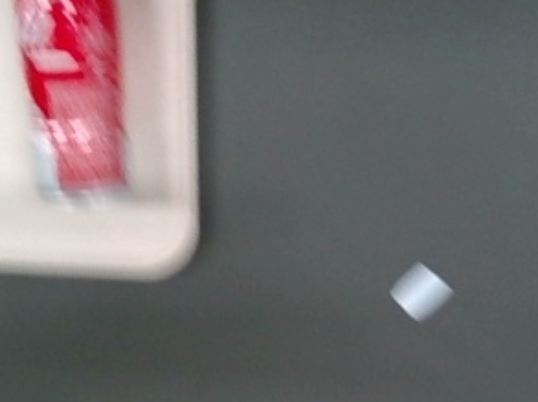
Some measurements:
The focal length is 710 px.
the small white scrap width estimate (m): 0.032
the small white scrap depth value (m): 0.438
